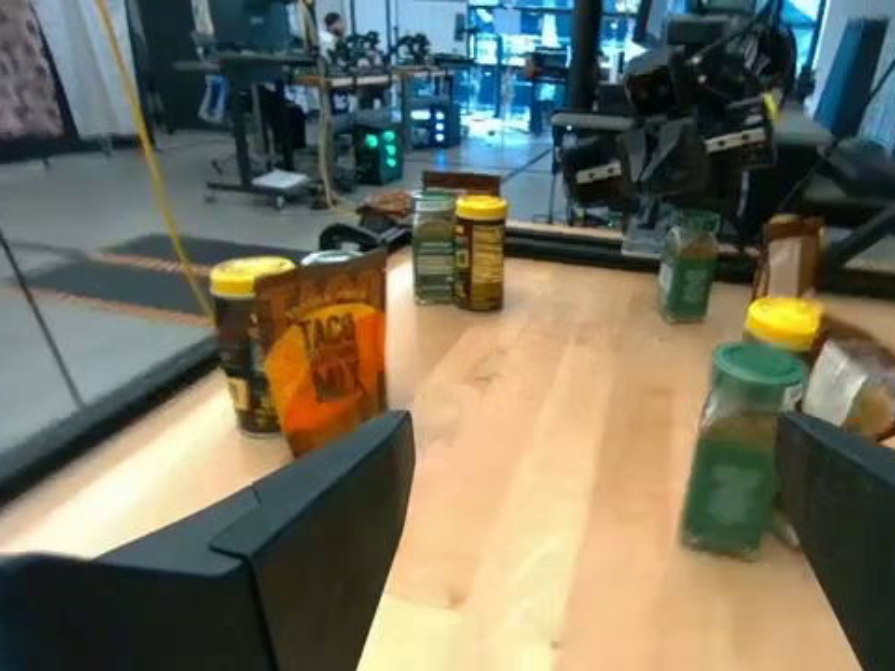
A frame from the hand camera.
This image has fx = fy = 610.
the spices at (735,466) left/right from fingers:
8.5 cm right
fingers to the spices at (735,466) forward along the gripper's pointing direction:
15.8 cm
